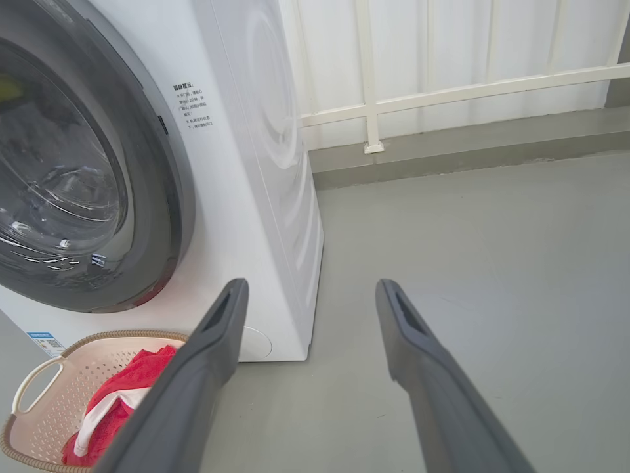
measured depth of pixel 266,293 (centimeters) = 46.6
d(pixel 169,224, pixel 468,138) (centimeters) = 106.5
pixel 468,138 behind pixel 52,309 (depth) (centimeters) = 56.7
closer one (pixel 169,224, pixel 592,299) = pixel 169,224
